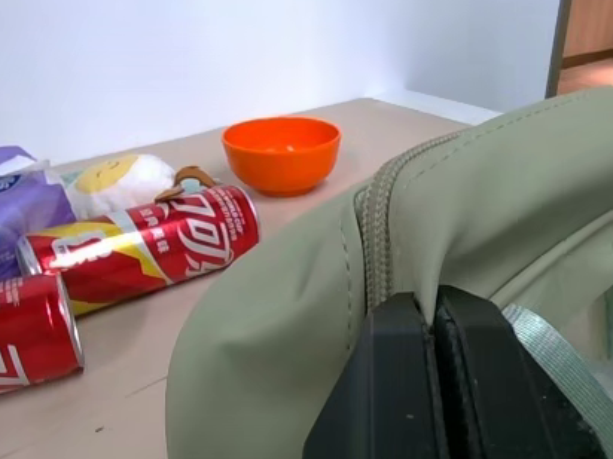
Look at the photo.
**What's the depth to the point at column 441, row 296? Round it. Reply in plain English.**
From where the picture was taken, the point at column 441, row 296 is about 0.09 m away.

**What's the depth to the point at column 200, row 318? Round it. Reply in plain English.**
From where the picture was taken, the point at column 200, row 318 is about 0.12 m away.

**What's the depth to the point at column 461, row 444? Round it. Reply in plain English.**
From where the picture was taken, the point at column 461, row 444 is about 0.06 m away.

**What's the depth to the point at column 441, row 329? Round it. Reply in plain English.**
From where the picture was taken, the point at column 441, row 329 is about 0.08 m away.

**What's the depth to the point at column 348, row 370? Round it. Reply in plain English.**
From where the picture was taken, the point at column 348, row 370 is about 0.07 m away.

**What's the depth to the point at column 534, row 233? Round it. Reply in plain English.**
From where the picture was taken, the point at column 534, row 233 is about 0.11 m away.

